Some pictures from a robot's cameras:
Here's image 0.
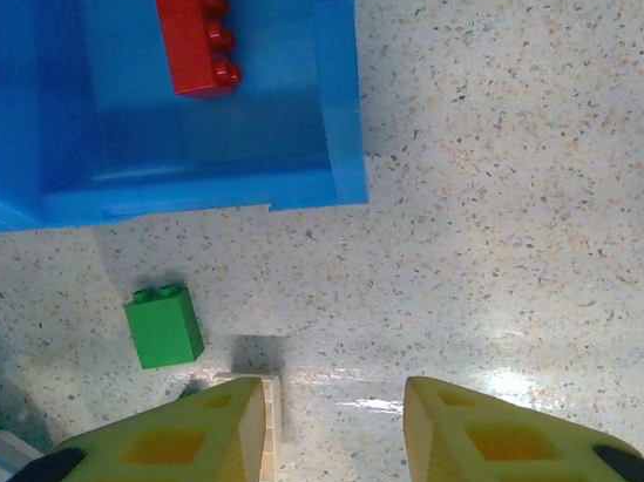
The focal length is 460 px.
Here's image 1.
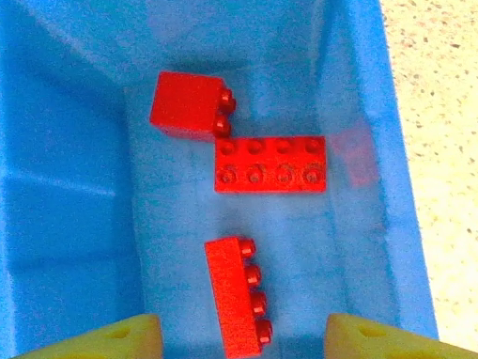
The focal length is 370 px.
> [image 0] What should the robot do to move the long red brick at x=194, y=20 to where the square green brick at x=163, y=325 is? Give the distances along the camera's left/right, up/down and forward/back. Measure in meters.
Left: 0.031 m, down: 0.141 m and forward: 0.051 m.
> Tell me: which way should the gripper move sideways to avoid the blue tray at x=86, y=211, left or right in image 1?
Right.
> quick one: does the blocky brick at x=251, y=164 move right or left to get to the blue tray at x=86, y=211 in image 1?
Left.
